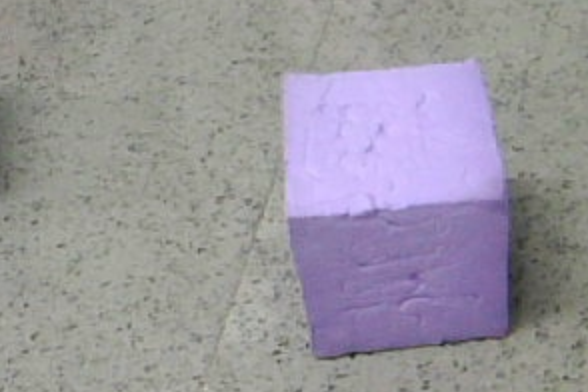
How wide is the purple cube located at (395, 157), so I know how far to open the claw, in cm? Approximately 5.6 cm.
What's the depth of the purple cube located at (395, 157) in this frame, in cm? 26.3 cm or so.
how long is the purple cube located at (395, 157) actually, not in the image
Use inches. I'd guess 3.2 in.
